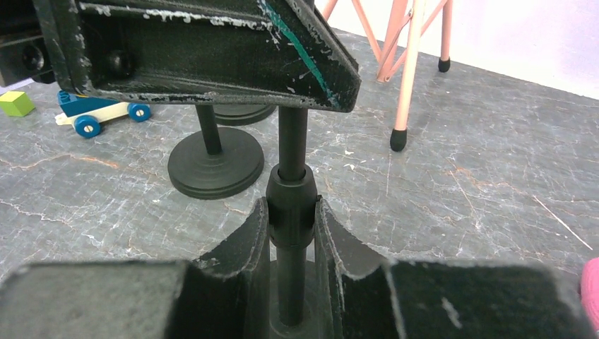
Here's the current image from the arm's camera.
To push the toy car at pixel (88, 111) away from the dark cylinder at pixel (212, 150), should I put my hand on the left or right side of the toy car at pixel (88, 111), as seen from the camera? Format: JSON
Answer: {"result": "right"}
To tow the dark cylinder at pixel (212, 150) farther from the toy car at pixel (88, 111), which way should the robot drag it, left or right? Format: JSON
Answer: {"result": "right"}
